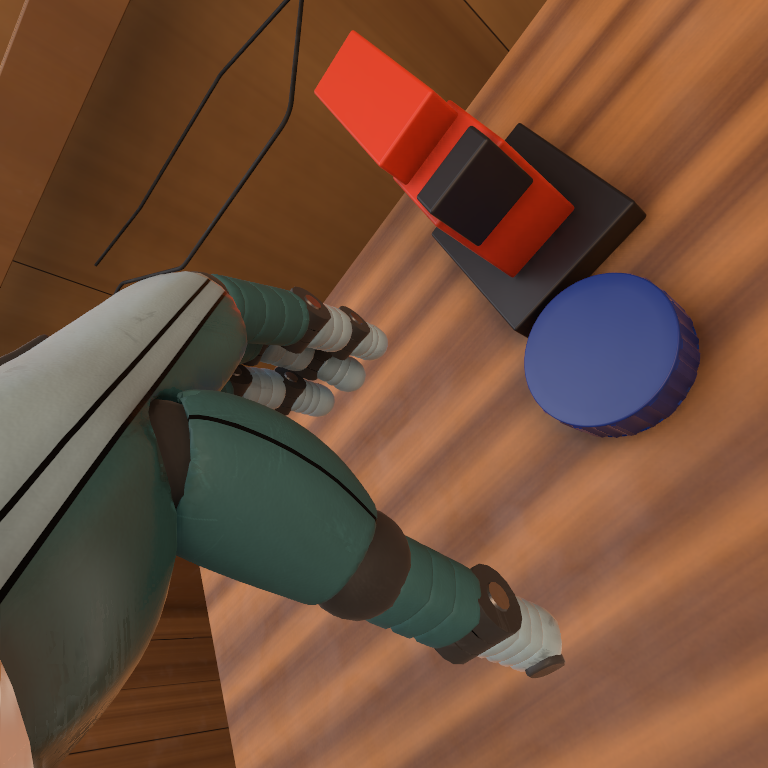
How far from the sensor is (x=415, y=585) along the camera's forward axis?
0.316 ft

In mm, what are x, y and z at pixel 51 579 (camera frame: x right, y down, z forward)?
(-33, 19, 56)

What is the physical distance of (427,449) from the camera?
37.8 cm

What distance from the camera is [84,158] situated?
3.437 feet

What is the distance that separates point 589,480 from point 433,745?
174 mm

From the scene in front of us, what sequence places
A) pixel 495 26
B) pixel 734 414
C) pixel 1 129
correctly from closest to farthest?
pixel 734 414, pixel 1 129, pixel 495 26

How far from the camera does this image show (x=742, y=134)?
282mm

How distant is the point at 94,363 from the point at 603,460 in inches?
10.45

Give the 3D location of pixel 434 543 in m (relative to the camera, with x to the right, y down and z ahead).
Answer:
(0.032, 0.100, 0.353)

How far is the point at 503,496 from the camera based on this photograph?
327mm

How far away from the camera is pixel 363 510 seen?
0.298 feet

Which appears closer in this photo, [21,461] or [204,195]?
[21,461]

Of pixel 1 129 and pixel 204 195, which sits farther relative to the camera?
pixel 204 195

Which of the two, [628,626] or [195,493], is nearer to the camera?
[195,493]

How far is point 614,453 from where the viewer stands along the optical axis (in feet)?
0.94

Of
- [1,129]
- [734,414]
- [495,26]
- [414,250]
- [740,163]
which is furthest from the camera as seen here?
[495,26]

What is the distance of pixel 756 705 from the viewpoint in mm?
221

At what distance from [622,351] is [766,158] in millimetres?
115

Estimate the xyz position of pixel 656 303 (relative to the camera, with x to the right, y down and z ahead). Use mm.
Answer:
(127, -38, 264)

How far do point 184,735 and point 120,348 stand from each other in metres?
1.59

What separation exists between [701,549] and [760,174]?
17.9cm

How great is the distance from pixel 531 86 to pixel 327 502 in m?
0.40

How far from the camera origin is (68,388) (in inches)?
2.74
